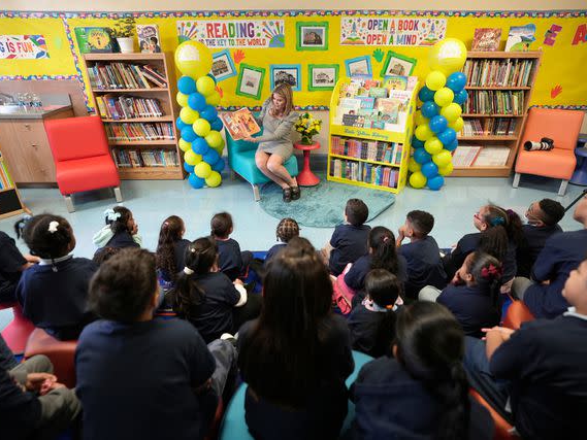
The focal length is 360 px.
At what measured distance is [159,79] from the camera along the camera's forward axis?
4.33 meters

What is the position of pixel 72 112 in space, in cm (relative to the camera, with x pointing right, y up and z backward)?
(-279, 136, -464)

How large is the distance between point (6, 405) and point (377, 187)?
3.90 m

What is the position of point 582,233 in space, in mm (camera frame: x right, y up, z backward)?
(1364, -63, -1699)

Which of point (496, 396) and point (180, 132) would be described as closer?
point (496, 396)

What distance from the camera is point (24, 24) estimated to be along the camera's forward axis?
4.24 meters

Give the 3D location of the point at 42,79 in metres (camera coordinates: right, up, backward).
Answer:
(-3.05, 1.71, -4.47)

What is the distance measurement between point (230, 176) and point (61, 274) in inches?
131

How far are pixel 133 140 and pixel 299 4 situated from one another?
2.60m

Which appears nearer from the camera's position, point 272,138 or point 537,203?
point 537,203

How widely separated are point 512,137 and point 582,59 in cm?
118

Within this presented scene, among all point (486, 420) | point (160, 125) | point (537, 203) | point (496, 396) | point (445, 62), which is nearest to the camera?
point (486, 420)

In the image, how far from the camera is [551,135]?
4.32 m

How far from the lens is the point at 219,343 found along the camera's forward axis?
5.77 ft

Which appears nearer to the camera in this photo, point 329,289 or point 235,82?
point 329,289

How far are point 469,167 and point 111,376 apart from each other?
15.6 feet

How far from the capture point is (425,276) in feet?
7.55

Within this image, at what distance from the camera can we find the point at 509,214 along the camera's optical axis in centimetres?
230

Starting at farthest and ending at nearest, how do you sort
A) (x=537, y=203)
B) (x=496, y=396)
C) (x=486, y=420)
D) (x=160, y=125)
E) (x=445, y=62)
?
(x=160, y=125) → (x=445, y=62) → (x=537, y=203) → (x=496, y=396) → (x=486, y=420)

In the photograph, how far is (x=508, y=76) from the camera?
4.26 m

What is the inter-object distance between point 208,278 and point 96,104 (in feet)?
11.6

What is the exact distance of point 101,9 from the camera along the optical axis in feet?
13.9

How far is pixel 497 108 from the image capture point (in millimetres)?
4436
